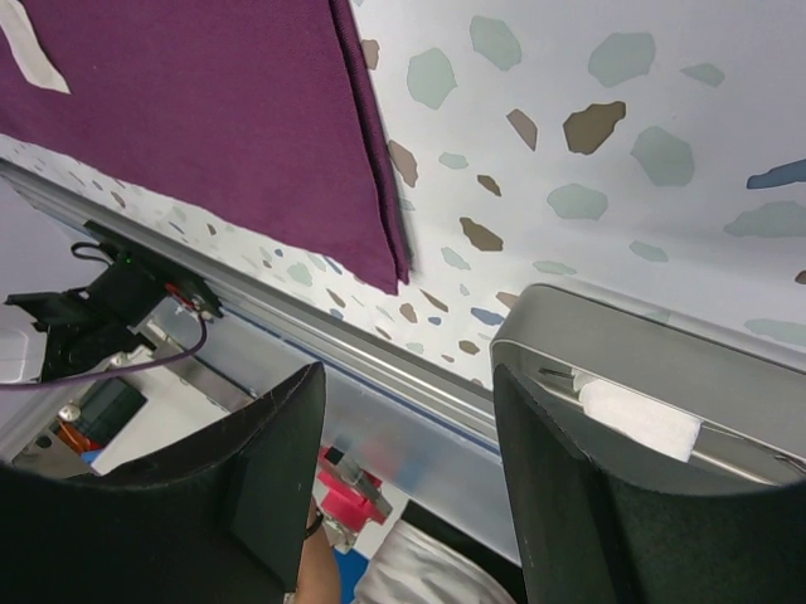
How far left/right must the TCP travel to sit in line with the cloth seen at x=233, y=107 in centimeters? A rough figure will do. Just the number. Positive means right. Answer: -8
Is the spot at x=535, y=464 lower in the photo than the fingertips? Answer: yes
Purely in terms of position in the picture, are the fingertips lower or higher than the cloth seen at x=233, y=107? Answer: lower
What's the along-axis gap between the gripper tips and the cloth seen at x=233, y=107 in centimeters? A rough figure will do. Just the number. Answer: 12
